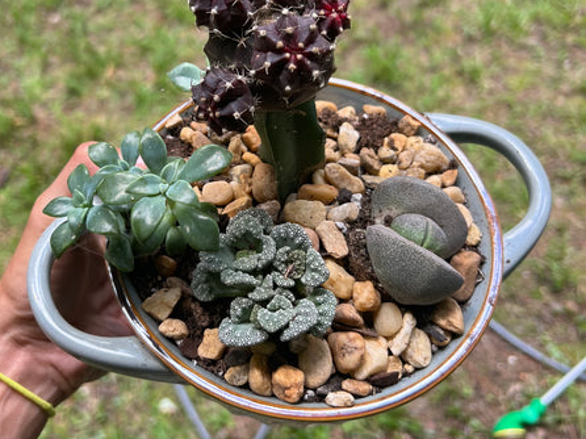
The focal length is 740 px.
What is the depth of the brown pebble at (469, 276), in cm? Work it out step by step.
Endpoints: (468, 249), (459, 303)
Actual span: about 2.3 cm
Span in pixels = sqrt((468 - 459)^2 + (303 - 249)^2) = 55 px
Depth = focal length * actual span / span in pixels = 740 * 2.3 / 55 = 30.9 cm
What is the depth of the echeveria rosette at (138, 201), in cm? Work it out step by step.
Endpoints: (44, 209), (215, 209)
Actual span: about 6.6 cm
Span in pixels = 215 - 44 = 171 px
Depth = focal length * actual span / span in pixels = 740 * 6.6 / 171 = 28.6 cm
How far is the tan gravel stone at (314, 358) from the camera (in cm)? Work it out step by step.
Endpoints: (308, 335), (322, 385)
Actual span: about 2.0 cm
Span in pixels = sqrt((322 - 308)^2 + (385 - 335)^2) = 52 px
Depth = focal length * actual span / span in pixels = 740 * 2.0 / 52 = 28.5 cm
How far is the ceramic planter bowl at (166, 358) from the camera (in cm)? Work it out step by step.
Endpoints: (87, 365), (523, 142)
Actual span: about 19.3 cm
Span in pixels = sqrt((523 - 87)^2 + (365 - 142)^2) = 490 px
Depth = focal length * actual span / span in pixels = 740 * 19.3 / 490 = 29.1 cm
